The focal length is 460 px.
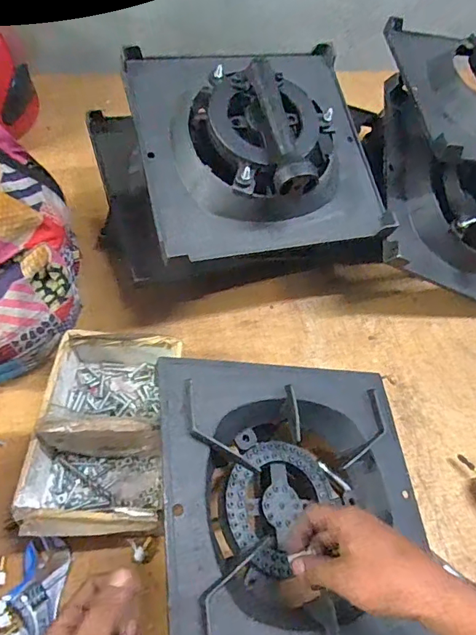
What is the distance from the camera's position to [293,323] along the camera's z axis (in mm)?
698

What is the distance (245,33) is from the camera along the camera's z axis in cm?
110.6

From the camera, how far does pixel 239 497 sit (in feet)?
1.565

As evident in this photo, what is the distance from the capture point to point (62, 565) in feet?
1.600

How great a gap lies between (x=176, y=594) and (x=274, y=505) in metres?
0.150

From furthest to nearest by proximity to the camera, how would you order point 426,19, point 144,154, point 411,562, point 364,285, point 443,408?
point 426,19, point 364,285, point 443,408, point 144,154, point 411,562

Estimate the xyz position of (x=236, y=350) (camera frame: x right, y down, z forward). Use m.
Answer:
(-0.002, 0.047, 0.655)

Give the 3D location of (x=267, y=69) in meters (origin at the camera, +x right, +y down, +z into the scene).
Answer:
(0.035, -0.288, 0.537)

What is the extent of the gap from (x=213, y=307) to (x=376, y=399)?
0.276 metres

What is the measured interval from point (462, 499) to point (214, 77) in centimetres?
60.0

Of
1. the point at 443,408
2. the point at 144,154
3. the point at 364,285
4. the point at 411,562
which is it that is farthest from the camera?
the point at 364,285

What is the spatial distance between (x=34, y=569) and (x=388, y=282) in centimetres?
63.0

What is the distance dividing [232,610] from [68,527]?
0.585ft

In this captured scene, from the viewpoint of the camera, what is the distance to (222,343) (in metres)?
0.662

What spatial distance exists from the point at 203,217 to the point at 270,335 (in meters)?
0.213

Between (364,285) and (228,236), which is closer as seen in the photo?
(228,236)

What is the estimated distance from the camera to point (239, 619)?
1.269 ft

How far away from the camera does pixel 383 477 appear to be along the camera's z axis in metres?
0.531

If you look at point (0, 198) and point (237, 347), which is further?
point (237, 347)

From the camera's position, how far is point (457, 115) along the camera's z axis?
2.014 ft

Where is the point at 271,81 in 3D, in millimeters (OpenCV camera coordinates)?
(38, -269, 528)

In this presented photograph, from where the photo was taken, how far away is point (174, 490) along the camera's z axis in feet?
1.387

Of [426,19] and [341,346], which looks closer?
[341,346]
